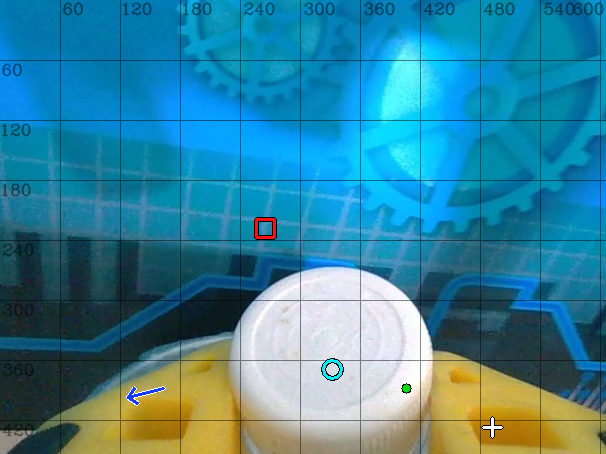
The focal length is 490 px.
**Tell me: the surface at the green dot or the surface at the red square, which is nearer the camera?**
the surface at the green dot

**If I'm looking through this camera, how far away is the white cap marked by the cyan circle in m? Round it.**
0.08 meters

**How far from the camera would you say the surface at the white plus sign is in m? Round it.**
0.06 meters

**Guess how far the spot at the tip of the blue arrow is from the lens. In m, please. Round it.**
0.07 meters

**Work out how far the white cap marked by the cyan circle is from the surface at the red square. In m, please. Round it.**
0.40 meters

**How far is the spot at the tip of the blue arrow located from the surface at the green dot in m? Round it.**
0.04 meters

